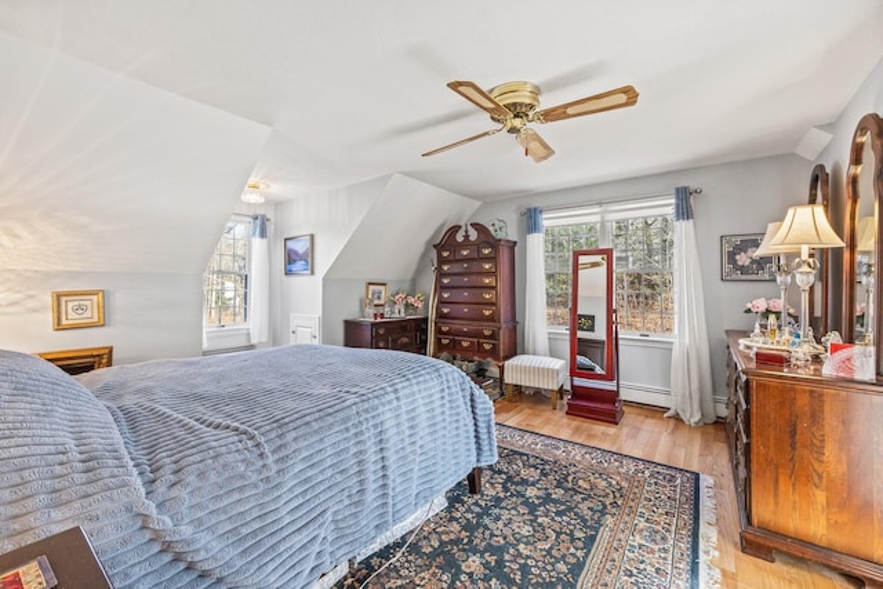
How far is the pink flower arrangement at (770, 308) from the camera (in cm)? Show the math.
Endpoints: (744, 308), (795, 312)
True size ~ 39.6 cm
Apparent size = sqrt((795 - 744)**2 + (312 - 308)**2) = 51 px
Focal length ~ 380 px
Distance from the camera = focal length * true size / apparent size = 380 * 39.6 / 51 = 295.1 cm
